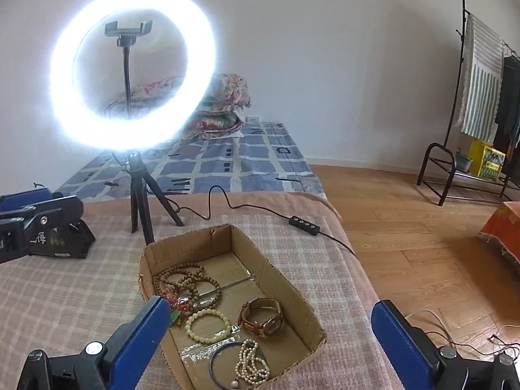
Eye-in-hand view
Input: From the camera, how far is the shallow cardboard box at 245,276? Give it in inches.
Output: Maybe 15.6 inches.
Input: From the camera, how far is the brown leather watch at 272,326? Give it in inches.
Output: Maybe 12.1 inches.
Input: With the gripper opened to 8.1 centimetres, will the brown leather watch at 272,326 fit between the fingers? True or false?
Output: true
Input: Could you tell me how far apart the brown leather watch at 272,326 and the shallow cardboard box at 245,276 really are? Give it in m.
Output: It comes to 0.111 metres.
